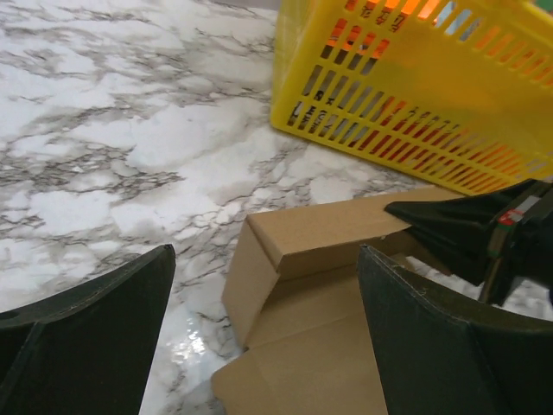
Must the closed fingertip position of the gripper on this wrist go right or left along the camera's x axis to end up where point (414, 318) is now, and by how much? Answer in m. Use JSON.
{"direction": "right", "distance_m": 0.042}

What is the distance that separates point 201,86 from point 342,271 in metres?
0.275

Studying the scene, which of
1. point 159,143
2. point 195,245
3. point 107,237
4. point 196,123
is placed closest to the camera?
point 107,237

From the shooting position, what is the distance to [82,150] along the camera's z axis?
30.5 centimetres

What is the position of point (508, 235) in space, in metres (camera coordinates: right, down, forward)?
(0.146, 0.015, 0.213)

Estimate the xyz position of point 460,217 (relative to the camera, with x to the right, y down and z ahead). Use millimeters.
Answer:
(140, 4, 259)

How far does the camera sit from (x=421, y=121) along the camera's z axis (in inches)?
15.24

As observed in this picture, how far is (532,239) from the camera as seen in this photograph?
213 mm

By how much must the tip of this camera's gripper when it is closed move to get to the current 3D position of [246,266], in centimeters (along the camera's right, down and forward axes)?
(-1.6, 1.9, 8.4)

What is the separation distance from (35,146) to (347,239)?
0.275 meters

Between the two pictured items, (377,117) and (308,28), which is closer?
(308,28)

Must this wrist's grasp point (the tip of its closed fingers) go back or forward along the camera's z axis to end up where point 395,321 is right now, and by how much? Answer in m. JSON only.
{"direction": "back", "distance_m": 0.046}

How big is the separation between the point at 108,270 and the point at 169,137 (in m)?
0.155

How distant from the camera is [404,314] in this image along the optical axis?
0.313 feet

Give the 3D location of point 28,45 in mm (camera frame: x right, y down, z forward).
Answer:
(-256, -170, 342)

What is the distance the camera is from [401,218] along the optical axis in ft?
0.898

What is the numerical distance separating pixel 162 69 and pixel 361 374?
0.389 metres

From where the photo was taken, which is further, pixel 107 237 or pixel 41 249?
pixel 107 237

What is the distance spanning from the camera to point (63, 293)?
3.64 inches

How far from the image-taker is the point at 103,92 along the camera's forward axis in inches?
13.71

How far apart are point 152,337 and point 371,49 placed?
30.4 centimetres

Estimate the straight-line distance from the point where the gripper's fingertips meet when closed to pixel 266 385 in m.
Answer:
0.144

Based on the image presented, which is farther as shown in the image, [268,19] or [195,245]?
[268,19]

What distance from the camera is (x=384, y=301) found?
114 millimetres

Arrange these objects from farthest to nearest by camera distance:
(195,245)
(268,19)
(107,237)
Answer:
(268,19), (195,245), (107,237)

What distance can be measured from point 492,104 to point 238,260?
0.318 metres

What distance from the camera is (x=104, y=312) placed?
9.1 cm
